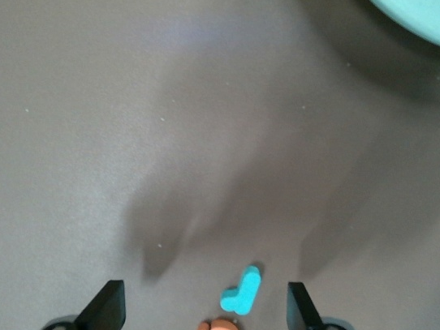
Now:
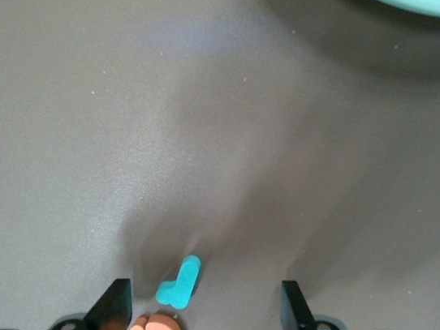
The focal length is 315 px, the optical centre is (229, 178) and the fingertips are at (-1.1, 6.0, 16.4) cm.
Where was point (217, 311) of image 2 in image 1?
[266, 316]
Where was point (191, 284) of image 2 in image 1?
[253, 293]
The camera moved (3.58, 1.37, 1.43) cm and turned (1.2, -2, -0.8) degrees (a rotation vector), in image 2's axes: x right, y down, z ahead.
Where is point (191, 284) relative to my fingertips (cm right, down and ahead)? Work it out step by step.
In image 1: (253, 293)
Lens distortion: small
With the camera's turn undone = (253, 293) rotated by (-1.2, 2, 0.8) degrees = (263, 301)
Disparity in x = 263 - 191 = 72 px
Pixels from centre = 263 - 229 = 34 px
Depth = (focal length * move right - pixels from centre * move ahead) / disparity = (315 * 3.58 - 34 * 1.43) / 72 = (1127.7 - 48.62) / 72 = 1079.08 / 72 = 15.0 cm
Right of the camera = (x - centre x) * depth / focal length = (191 - 229) * 15.0 / 315 = -1.8 cm
Down from the camera = (y - centre y) * depth / focal length = (284 - 178) * 15.0 / 315 = 5.0 cm
From the fingertips = (right, down, depth) - fingertips = (-1.8, 5.0, 15.0) - (-1.1, 6.0, 16.4) = (-0.7, -1.0, -1.4) cm
Between the fingers? maybe
